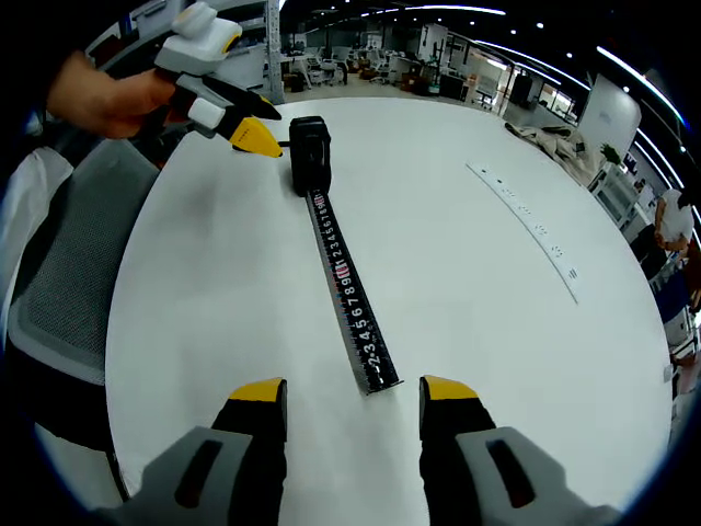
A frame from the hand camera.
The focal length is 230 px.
closer to camera (the surface at x=379, y=146 vs the surface at x=478, y=226): the surface at x=478, y=226
the surface at x=312, y=117/the surface at x=493, y=196 closer to camera: the surface at x=312, y=117
range delta the surface at x=253, y=94 minus the surface at x=260, y=138: 2.0 in
